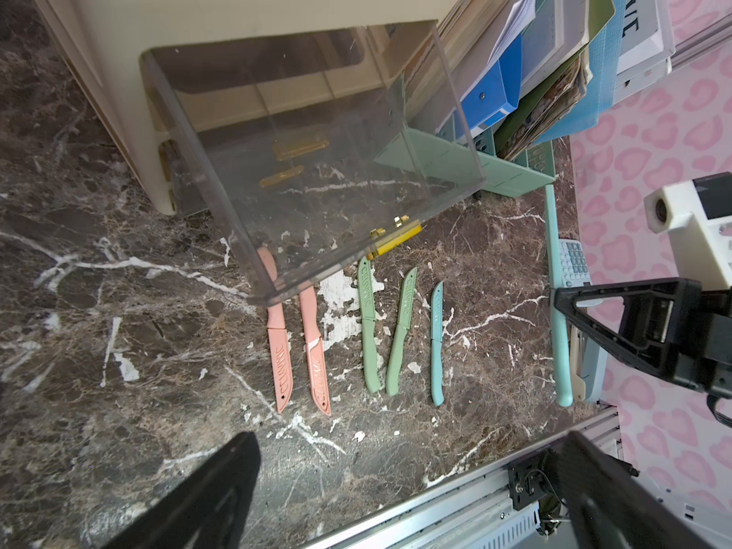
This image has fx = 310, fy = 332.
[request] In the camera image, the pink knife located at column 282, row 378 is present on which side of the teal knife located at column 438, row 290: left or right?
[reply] Left.
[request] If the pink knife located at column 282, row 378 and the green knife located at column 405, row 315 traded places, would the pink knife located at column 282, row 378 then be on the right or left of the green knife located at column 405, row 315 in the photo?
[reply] Right.
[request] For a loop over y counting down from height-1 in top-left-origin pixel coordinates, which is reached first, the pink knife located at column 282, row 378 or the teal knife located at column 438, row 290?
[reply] The pink knife.
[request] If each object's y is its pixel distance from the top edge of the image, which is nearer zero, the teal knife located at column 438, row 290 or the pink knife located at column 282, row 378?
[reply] The teal knife.
